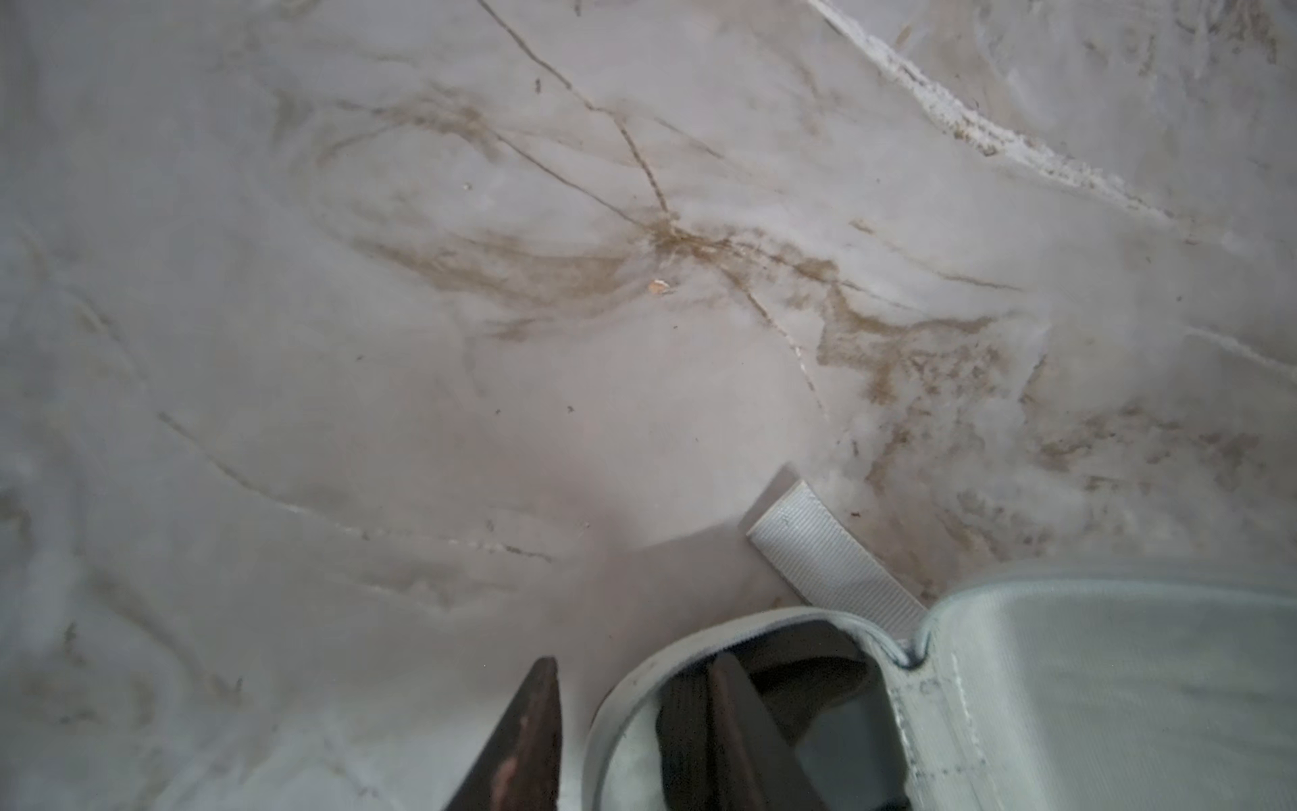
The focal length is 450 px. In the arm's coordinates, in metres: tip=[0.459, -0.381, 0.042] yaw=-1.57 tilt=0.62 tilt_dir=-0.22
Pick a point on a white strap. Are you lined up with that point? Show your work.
White strap: at (828, 555)
Spot straight below the gripper: (626, 639)
Offset right in the image ≈ 0.058 m
Offset up in the image ≈ 0.018 m
Image right, in the arm's axes = (cos(yaw), sin(yaw)) = (cos(-1.57), sin(-1.57)) = (0.001, -1.000)
Image up, in the arm's axes = (-sin(yaw), cos(yaw)) = (1.000, 0.001)
Move = offset right · image right + offset up · image up = 0.058 · (0.001, -1.000) + 0.018 · (1.000, 0.001) = (0.018, -0.058) m
Goal = tip + move = (0.459, -0.381) + (0.018, -0.058) = (0.477, -0.439) m
Length of the move = √(0.018² + (-0.058)²) = 0.061 m
Lined up (within 0.02 m)? 0.061 ≥ 0.02, so no
